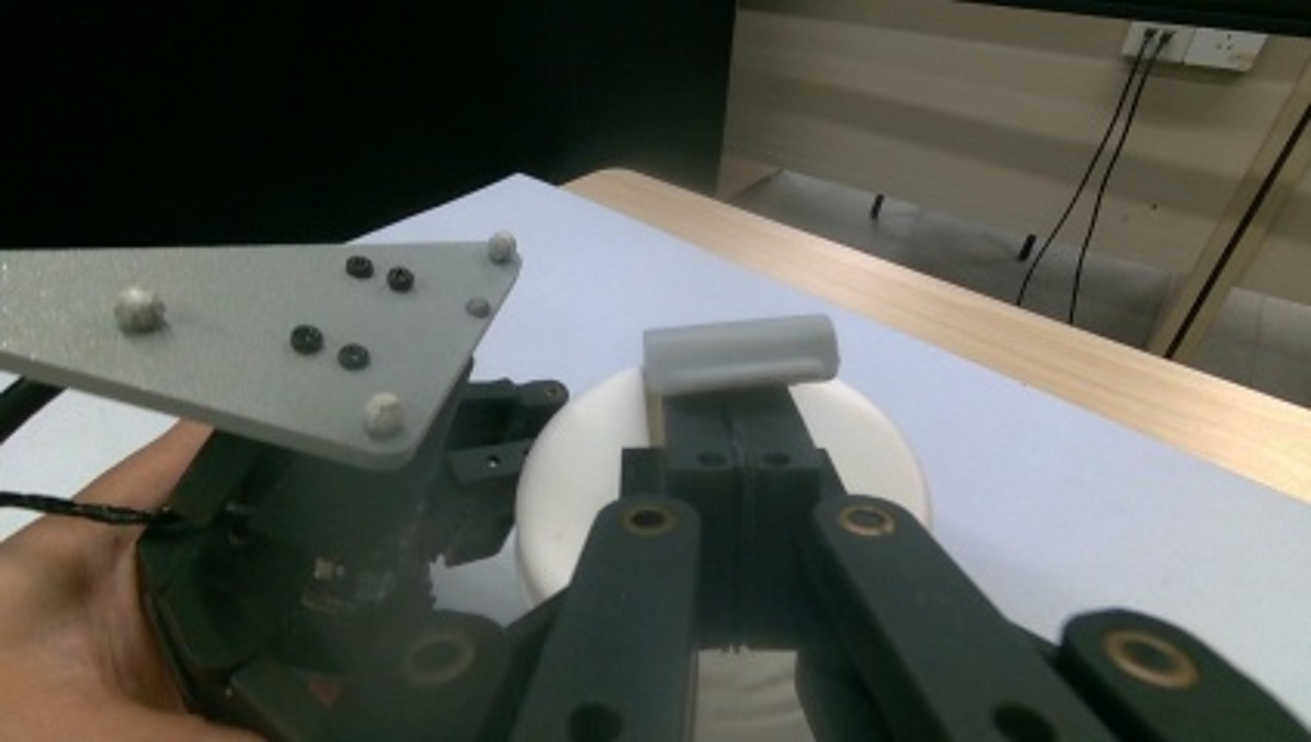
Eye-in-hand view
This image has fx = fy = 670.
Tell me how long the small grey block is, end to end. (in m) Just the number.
0.028
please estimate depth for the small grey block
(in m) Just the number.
0.097
